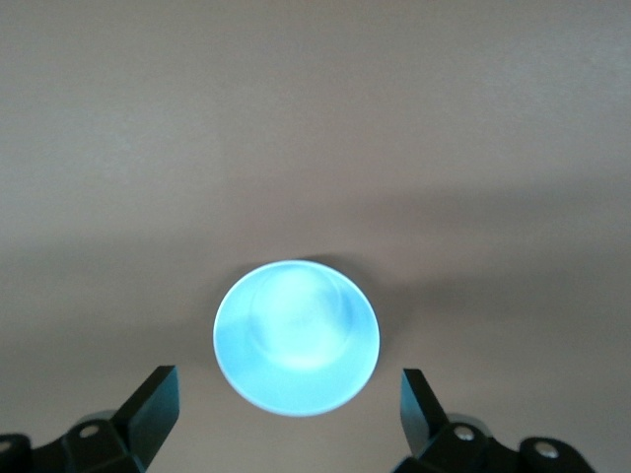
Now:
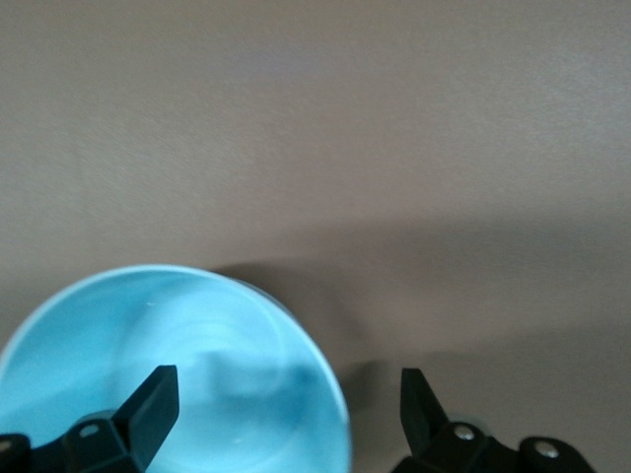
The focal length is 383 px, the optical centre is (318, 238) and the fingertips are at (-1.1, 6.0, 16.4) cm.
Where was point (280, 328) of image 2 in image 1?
[336, 283]
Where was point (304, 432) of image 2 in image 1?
[354, 334]
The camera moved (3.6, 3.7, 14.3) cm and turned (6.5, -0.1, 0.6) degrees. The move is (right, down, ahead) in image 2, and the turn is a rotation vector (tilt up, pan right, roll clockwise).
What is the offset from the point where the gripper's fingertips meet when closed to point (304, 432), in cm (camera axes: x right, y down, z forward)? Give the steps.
In image 1: (354, 334)
Lens distortion: small
With the camera's turn undone = (354, 334) rotated by (-6.5, 0.1, -0.6) degrees = (357, 381)
Disparity in x = 357 - 304 = 53 px
Pixels from centre = 357 - 318 = 39 px
Depth = (focal length * move right - pixels from centre * move ahead) / disparity = (383 * 3.6 - 39 * 14.3) / 53 = (1378.8 - 557.7) / 53 = 821.1 / 53 = 15.5 cm
Right of the camera = (x - centre x) * depth / focal length = (304 - 318) * 15.5 / 383 = -0.6 cm
Down from the camera = (y - centre y) * depth / focal length = (432 - 238) * 15.5 / 383 = 7.9 cm
Offset = (right, down, depth) - fingertips = (-0.6, 7.9, 15.5) - (-1.1, 6.0, 16.4) = (0.5, 1.9, -0.9) cm
Would the fingertips close on that exact spot? no
